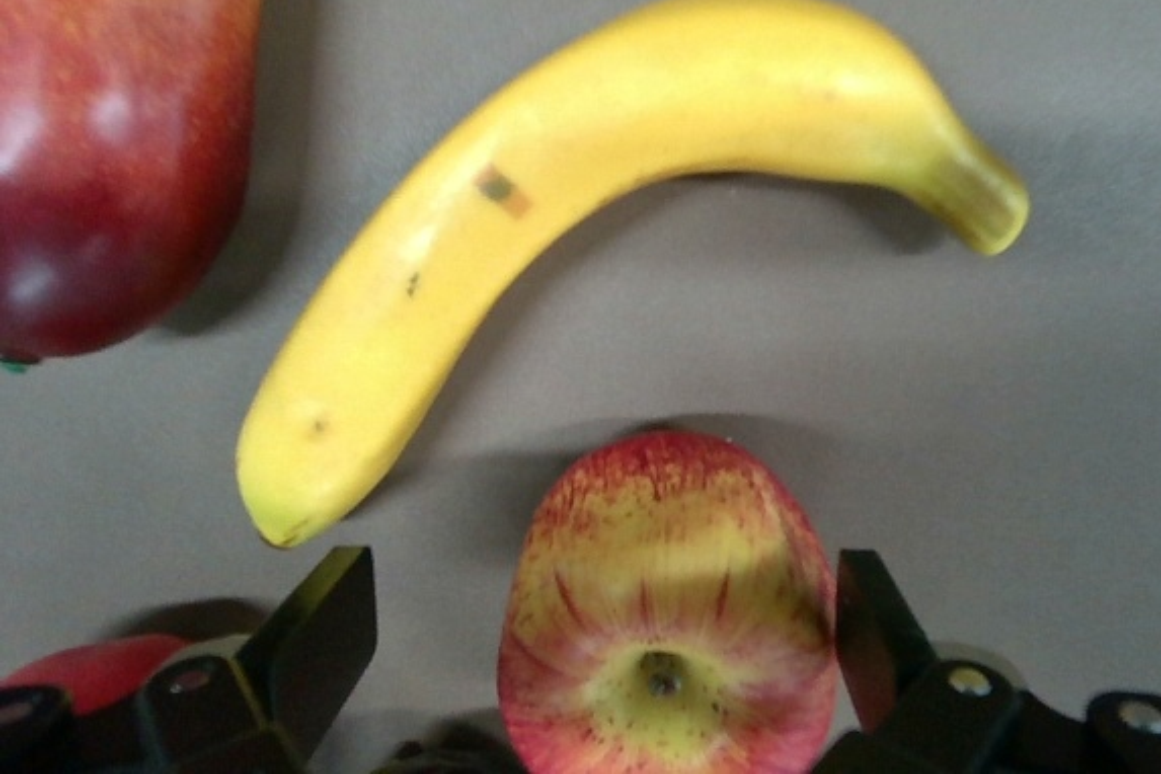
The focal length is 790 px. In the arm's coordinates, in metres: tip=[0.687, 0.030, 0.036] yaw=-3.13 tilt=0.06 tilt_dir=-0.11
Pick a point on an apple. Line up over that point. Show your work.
Apple: pixel (669, 641)
Where the gripper would land: (605, 593)
Gap right in the picture ≈ 0.015 m
Gap up in the picture ≈ 0.003 m
Picture right, in the arm's axes = (cos(yaw), sin(yaw)) = (cos(-3.13), sin(-3.13)) = (-1.000, -0.012)
Picture up, in the arm's axes = (-sin(yaw), cos(yaw)) = (0.012, -1.000)
Move = gap right * picture right + gap up * picture up = 0.015 * (-1.000, -0.012) + 0.003 * (0.012, -1.000) = (-0.015, -0.003) m
Goal = tip + move = (0.687, 0.030) + (-0.015, -0.003) = (0.672, 0.027) m
Distance to move = sqrt((-0.015)^2 + (-0.003)^2) = 0.015 m
Lined up before the move (within 0.02 m)? 0.015 < 0.02, so yes
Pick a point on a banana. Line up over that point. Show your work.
Banana: pixel (718, 80)
Where the gripper would land: (605, 593)
Gap right in the picture ≈ 0.026 m
Gap up in the picture ≈ 0.105 m
Picture right, in the arm's axes = (cos(yaw), sin(yaw)) = (cos(-3.13), sin(-3.13)) = (-1.000, -0.012)
Picture up, in the arm's axes = (-sin(yaw), cos(yaw)) = (0.012, -1.000)
Move = gap right * picture right + gap up * picture up = 0.026 * (-1.000, -0.012) + 0.105 * (0.012, -1.000) = (-0.025, -0.105) m
Goal = tip + move = (0.687, 0.030) + (-0.025, -0.105) = (0.662, -0.075) m
Distance to move = sqrt((-0.025)^2 + (-0.105)^2) = 0.108 m
Lined up before the move (within 0.02 m)? 0.108 >= 0.02, so no
